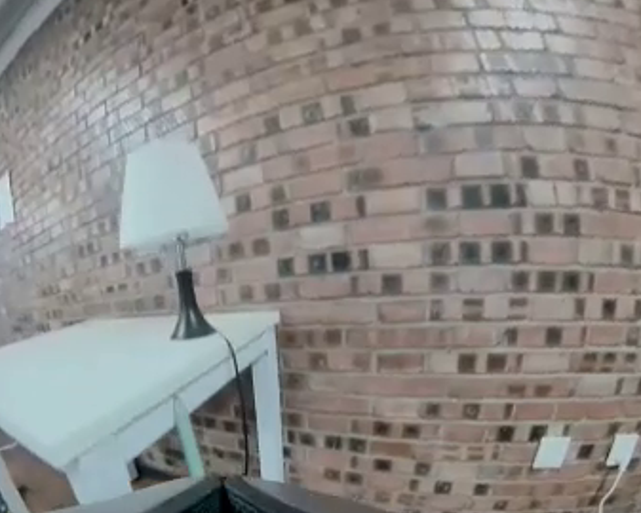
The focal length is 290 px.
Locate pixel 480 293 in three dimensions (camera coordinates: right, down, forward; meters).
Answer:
(0.368, 0.068, 0.667)

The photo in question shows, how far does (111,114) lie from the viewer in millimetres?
841

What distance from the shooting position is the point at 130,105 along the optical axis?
82.6 cm

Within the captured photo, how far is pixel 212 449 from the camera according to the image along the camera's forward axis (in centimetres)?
79.3

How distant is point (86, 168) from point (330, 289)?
998 mm

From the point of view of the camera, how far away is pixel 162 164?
0.456 m

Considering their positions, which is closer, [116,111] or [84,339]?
[84,339]

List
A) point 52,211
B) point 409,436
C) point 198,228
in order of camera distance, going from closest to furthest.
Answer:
point 198,228
point 409,436
point 52,211

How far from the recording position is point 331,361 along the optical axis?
72.4cm

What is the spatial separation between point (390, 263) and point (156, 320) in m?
0.660

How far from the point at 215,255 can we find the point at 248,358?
349 millimetres

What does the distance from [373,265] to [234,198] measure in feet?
1.293

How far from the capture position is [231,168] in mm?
766

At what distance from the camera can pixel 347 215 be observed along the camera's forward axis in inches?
28.20

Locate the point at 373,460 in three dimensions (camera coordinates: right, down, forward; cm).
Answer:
(18.6, 55.0, 70.0)

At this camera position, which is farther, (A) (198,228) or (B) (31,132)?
(B) (31,132)

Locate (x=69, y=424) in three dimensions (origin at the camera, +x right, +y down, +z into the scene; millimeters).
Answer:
(-245, 160, 178)

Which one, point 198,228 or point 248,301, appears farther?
point 248,301

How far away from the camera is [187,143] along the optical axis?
0.492m

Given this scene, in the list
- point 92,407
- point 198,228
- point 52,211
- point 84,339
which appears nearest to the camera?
point 92,407

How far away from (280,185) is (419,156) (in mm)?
328

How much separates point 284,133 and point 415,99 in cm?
31.6

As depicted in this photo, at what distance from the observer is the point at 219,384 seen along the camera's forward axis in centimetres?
42.4
